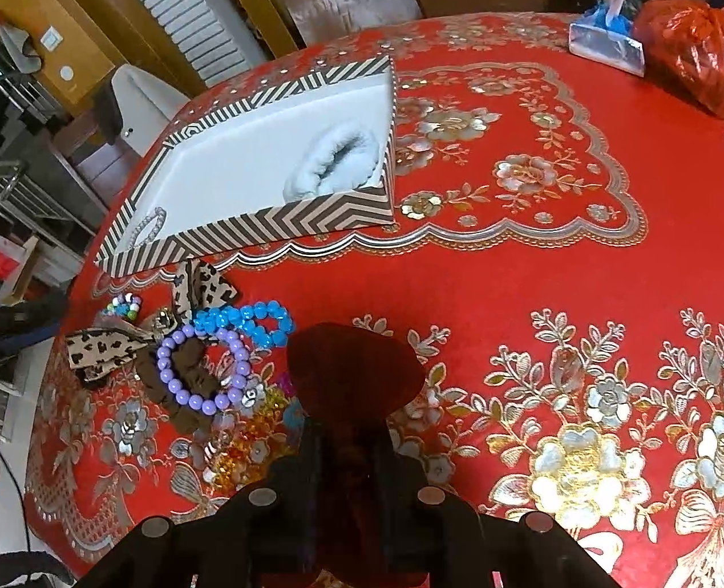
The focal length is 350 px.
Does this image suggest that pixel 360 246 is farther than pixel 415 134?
No

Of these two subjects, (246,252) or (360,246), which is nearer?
(360,246)

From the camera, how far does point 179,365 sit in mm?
203

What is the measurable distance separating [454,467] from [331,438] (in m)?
0.081

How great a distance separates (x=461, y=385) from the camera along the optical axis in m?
0.171

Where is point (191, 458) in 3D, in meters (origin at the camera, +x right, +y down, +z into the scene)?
(-0.112, 0.106, 0.193)

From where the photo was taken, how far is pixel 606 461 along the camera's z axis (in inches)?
4.97

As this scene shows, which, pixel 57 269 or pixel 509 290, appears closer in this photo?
pixel 509 290

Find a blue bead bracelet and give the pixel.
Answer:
(249,323)

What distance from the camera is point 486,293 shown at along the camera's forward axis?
0.192m

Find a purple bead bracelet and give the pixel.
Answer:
[202,363]

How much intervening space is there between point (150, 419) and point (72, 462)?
0.450ft

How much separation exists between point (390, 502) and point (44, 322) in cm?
21.4

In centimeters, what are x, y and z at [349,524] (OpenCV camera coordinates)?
(-0.3, 6.8, 8.8)

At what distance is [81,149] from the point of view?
778 millimetres

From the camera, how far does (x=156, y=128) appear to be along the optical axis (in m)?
0.786

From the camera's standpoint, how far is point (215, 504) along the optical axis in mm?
172

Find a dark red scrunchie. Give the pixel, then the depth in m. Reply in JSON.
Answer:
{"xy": [350, 367], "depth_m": 0.122}

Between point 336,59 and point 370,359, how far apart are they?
509 millimetres

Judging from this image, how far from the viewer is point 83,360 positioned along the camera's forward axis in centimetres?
20.9
